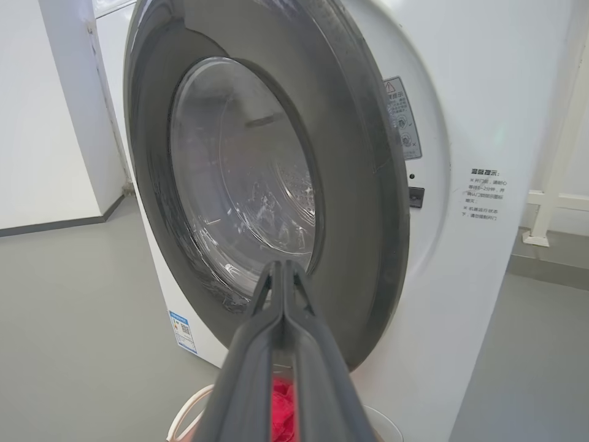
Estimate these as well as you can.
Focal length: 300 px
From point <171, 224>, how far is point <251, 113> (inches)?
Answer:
8.9 inches
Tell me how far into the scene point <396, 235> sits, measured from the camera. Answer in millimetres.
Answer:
Close to 200 millimetres.
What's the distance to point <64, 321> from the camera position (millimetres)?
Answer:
Roughly 771 millimetres.
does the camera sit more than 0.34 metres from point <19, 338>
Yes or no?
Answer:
Yes
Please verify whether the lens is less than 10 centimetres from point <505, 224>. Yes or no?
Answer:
No
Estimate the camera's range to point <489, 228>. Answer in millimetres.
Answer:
Depth: 270 millimetres.
